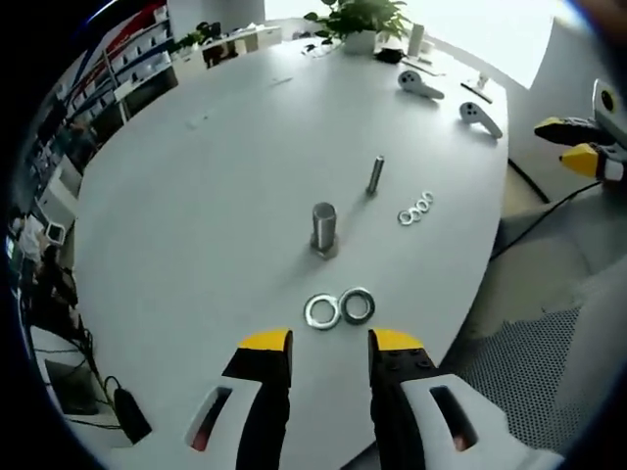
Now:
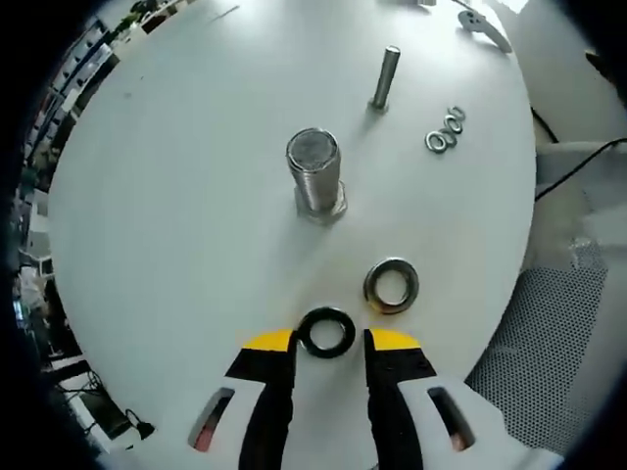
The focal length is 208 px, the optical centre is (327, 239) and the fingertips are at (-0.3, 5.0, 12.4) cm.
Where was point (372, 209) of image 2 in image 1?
[354, 256]
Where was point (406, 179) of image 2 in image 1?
[380, 241]
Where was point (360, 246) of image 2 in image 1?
[341, 277]
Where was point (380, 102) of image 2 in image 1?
[372, 189]
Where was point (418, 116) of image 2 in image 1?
[398, 199]
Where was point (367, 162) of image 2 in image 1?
[357, 227]
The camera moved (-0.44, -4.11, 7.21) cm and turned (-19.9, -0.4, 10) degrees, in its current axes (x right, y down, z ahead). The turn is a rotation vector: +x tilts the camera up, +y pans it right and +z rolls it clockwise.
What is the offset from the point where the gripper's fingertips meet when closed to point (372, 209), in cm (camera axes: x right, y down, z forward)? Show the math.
Same point in image 1: (354, 256)
Lens distortion: small
With the camera's turn undone = (354, 256) rotated by (19.9, 0.4, -10) degrees = (353, 177)
Parallax in y = 177 - 209 = -32 px
Pixels from centre = 177 - 239 = -62 px
Depth = (focal length × move down - pixels from centre × move ahead) / parallax = (208 × (-4.11) - (-62) × 7.21) / (-32) = (-854.88 - (-447.02)) / (-32) = -407.86 / (-32) = 12.7 cm
Right of the camera = (x - centre x) × depth / focal length = (372 - 327) × 12.7 / 208 = 2.7 cm
Down from the camera = (y - centre y) × depth / focal length = (209 - 239) × 12.7 / 208 = -1.8 cm
Offset = (right, down, depth) - fingertips = (2.7, -1.8, 12.7) - (-0.3, 5.0, 12.4) = (3.0, -6.8, 0.3) cm
Is that point where the fingertips would close? no
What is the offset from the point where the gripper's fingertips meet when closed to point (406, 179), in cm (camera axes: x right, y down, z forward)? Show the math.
Same point in image 1: (380, 241)
Lens distortion: too large to triangulate
Depth by eye ≈ 13.6 cm
Right of the camera ≈ 5.6 cm
Down from the camera ≈ -4.3 cm
Offset = (right, down, depth) - fingertips = (5.6, -4.3, 13.6) - (-0.3, 5.0, 12.4) = (5.9, -9.3, 1.2) cm
Is that point where the fingertips would close? no
